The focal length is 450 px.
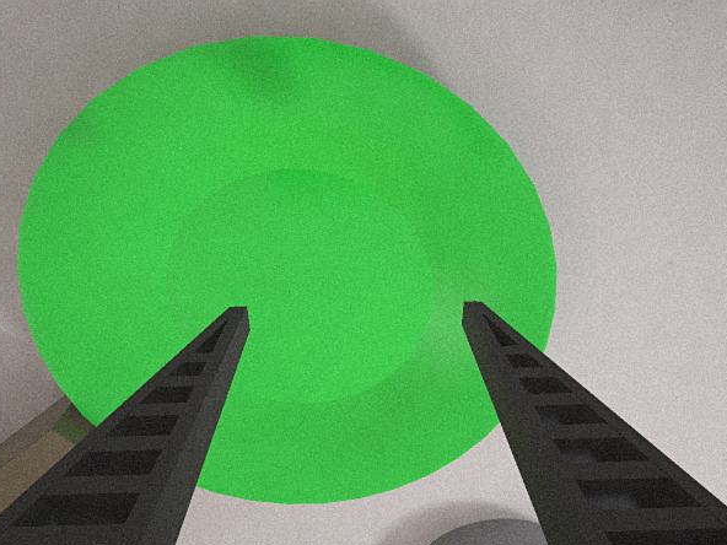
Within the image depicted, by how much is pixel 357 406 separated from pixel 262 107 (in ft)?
0.41

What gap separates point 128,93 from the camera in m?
0.12

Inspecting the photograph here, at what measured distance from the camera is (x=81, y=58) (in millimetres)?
138

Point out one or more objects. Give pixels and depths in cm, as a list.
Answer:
- plate (300, 237): 16.2 cm

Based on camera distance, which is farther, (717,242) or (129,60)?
(717,242)

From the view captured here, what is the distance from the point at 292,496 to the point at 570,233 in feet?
0.51

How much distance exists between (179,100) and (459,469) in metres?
0.20

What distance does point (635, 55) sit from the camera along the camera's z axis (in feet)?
0.47

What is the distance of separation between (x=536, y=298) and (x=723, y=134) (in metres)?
0.09

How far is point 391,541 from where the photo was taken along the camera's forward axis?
0.803 feet

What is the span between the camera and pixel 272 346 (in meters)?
0.18

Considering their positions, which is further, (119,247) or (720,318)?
(720,318)

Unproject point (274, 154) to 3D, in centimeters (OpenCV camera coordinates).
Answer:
(-2.9, -3.8, 14.6)

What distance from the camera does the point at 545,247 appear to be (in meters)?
0.15

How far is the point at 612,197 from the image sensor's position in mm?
164

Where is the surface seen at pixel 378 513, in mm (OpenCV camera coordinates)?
(8, 125, 234)

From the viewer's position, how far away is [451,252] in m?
0.16

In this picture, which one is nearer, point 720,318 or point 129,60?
point 129,60
